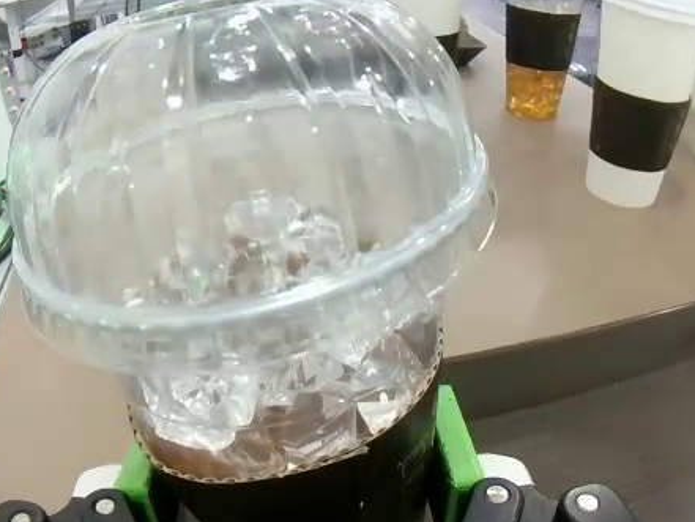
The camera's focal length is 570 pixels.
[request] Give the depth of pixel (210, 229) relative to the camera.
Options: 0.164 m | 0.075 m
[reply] 0.075 m
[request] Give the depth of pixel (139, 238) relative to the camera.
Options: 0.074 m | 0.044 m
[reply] 0.074 m
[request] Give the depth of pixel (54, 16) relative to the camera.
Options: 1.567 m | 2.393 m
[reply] 2.393 m
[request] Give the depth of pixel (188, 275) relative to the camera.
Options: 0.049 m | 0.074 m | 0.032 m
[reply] 0.074 m
